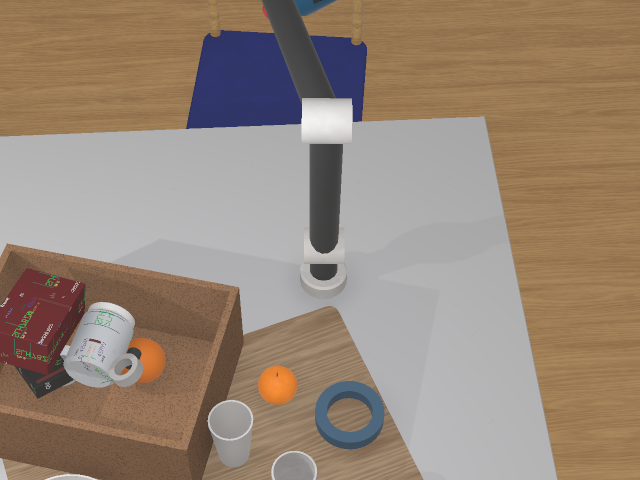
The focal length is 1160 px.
What is the distance between the camera and the spot at (155, 477)? Report lengths in meters. No need to be exact. Return JSON. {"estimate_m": 1.8}
Quick one: depth of the spot at (237, 316)? Report lengths in meters. No need to be exact. Return JSON. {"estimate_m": 1.9}
Is the spot at (99, 450) at less than 1m from the camera? Return JSON. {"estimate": false}
Which sits in front relative to the camera, the cup at (231, 426) or the spot at (416, 205)? Return JSON. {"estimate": "cup at (231, 426)"}
Measure how far the spot at (358, 144) and the cup at (231, 426) are from each other. Report lengths in meters. No need to be exact. Return JSON. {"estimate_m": 0.7}
I'd like the distance from the camera to the spot at (358, 144). Report lengths in meters. No need to be exact. Return JSON. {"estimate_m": 2.3}
